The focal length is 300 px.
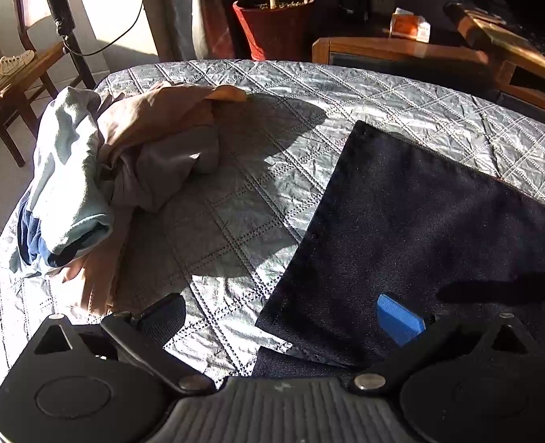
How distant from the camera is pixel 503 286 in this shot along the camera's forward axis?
0.702ft

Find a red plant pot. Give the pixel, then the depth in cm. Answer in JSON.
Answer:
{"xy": [275, 29], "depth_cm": 76.2}

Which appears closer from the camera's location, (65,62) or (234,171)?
(234,171)

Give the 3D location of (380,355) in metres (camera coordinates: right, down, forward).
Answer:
(0.080, 0.100, 0.197)

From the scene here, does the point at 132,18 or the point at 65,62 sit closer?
the point at 132,18

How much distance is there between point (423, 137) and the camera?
327 mm

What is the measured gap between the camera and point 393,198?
0.28m

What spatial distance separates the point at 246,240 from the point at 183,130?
14.7 centimetres

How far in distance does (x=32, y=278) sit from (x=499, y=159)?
0.59m

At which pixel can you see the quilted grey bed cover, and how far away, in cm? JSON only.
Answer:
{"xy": [242, 202], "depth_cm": 29.0}

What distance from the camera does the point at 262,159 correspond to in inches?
12.53

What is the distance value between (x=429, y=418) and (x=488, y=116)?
0.47 metres

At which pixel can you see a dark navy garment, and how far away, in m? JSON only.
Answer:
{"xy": [422, 217], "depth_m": 0.262}

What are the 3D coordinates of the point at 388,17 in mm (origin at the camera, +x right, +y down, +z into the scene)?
(416, -751, 848)

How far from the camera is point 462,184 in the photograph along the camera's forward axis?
0.28m

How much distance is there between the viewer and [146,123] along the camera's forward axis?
280 mm

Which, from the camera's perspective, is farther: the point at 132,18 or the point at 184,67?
the point at 132,18

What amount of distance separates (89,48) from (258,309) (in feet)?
4.00

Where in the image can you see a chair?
(18, 79)

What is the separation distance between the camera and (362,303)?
0.730 feet

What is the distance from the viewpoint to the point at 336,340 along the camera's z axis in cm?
20.8
